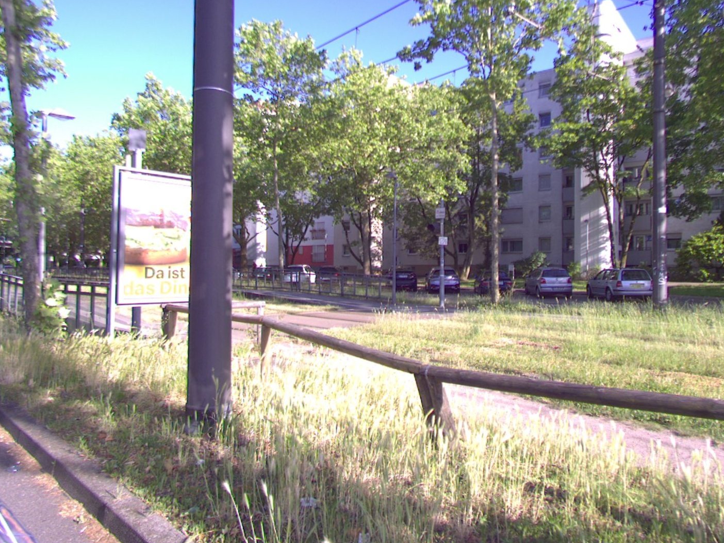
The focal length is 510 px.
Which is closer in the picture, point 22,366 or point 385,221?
point 22,366

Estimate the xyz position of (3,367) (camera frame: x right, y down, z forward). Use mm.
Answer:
(-4078, 1067, 6288)

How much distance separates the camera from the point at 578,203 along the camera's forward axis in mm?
39040

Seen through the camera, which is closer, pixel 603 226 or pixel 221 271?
pixel 221 271

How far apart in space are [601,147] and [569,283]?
15.4 metres

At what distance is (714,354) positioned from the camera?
287 inches

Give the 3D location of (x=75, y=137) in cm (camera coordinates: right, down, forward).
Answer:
(-2299, -1048, 4325)

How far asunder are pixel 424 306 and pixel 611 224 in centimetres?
2099

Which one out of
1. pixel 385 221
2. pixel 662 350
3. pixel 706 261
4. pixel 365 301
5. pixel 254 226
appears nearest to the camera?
pixel 662 350

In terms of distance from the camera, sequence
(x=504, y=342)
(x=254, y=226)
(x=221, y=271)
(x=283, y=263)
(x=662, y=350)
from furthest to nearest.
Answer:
(x=283, y=263) → (x=254, y=226) → (x=504, y=342) → (x=662, y=350) → (x=221, y=271)

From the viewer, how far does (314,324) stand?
12.6m

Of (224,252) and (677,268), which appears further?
(677,268)

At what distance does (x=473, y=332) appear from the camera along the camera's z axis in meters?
10.4

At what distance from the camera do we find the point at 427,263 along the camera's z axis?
53.3 meters

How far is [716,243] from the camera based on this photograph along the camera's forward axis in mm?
32281

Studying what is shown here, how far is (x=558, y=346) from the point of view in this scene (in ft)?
27.7

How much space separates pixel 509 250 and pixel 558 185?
286 inches

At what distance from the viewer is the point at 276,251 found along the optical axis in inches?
2632

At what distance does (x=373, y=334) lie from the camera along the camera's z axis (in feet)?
33.3

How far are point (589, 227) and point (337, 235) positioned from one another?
30977 mm

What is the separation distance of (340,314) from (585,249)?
1156 inches

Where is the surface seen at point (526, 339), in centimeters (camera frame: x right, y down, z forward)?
(304, 122, 932)

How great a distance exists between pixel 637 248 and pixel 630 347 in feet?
122
